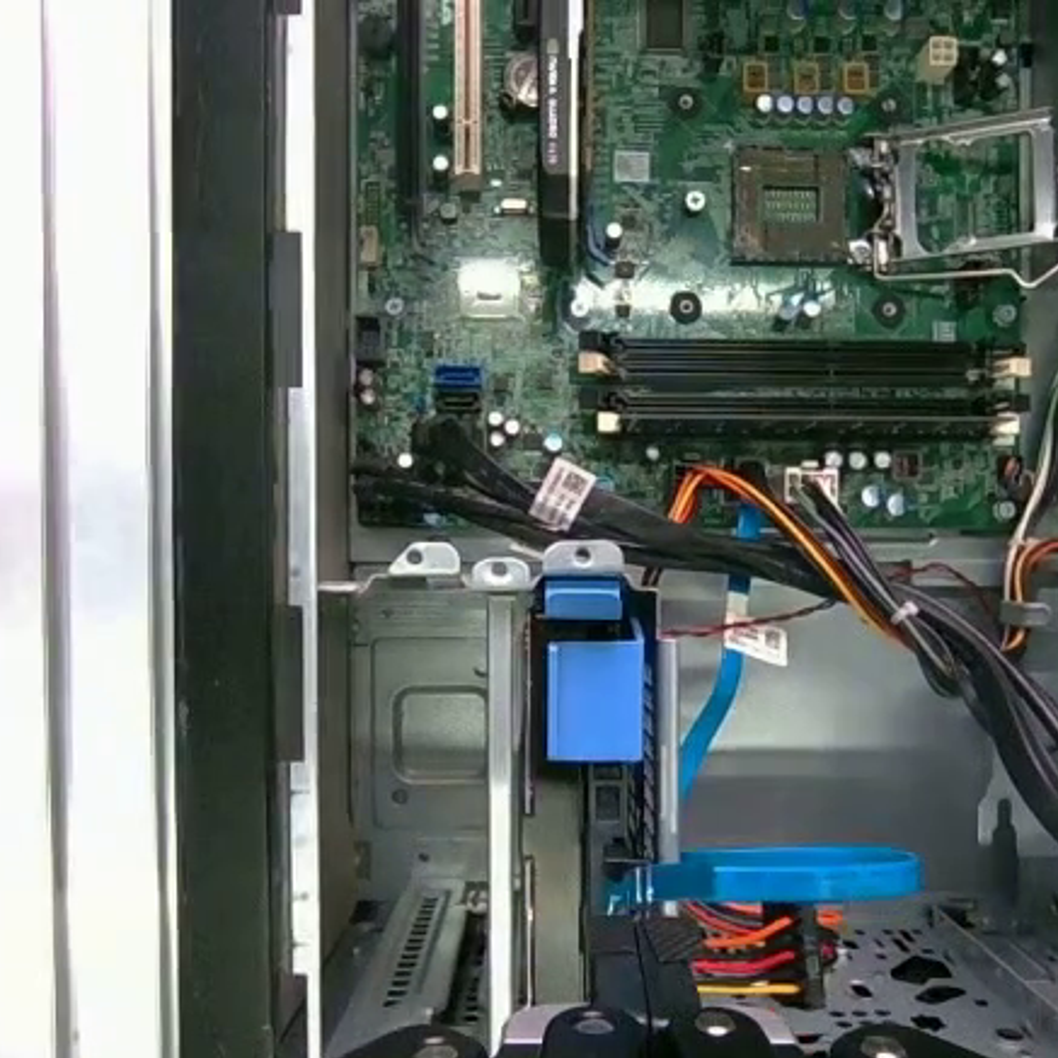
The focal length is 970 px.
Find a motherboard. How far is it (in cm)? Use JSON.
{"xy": [633, 211], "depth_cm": 34.8}
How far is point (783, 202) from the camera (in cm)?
34.9
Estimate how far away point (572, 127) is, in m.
0.28
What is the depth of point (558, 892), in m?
0.21
